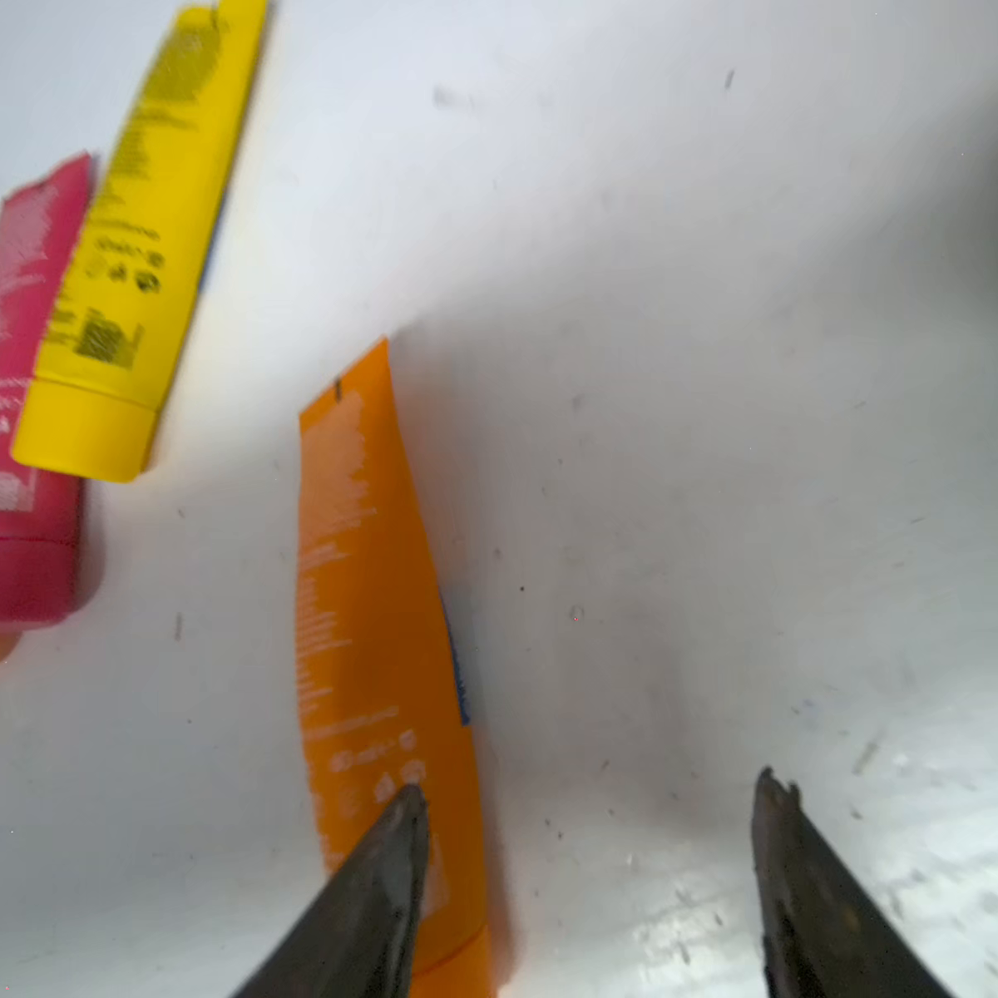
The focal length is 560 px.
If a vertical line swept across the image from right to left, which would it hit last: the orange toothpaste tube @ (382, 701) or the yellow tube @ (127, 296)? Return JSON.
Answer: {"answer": "the yellow tube"}
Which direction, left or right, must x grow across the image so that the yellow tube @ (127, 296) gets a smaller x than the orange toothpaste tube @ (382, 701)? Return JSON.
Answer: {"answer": "right"}
